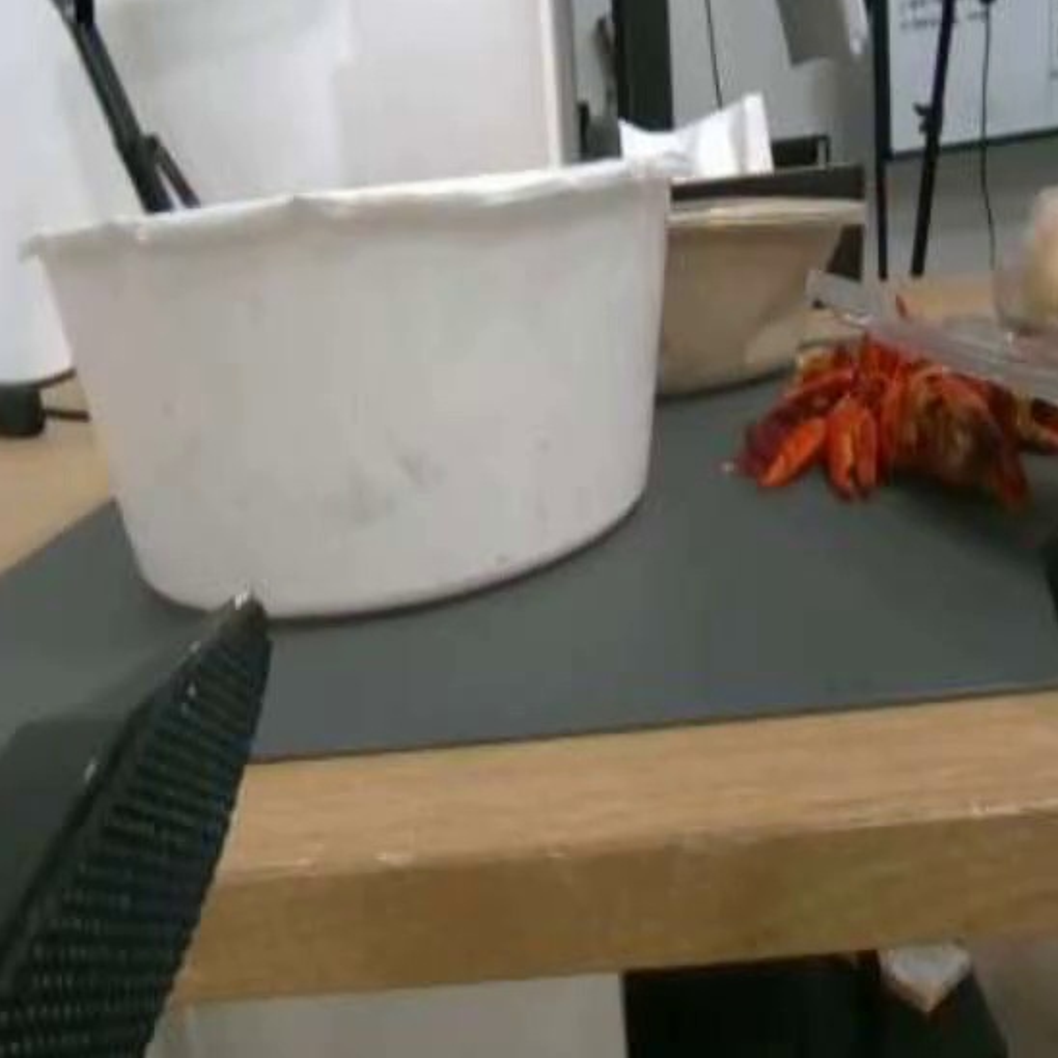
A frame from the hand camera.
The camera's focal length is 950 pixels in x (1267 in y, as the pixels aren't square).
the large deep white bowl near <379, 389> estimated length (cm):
18.1
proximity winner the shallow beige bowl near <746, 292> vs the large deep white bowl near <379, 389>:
large deep white bowl
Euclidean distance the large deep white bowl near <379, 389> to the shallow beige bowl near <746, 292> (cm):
26.1
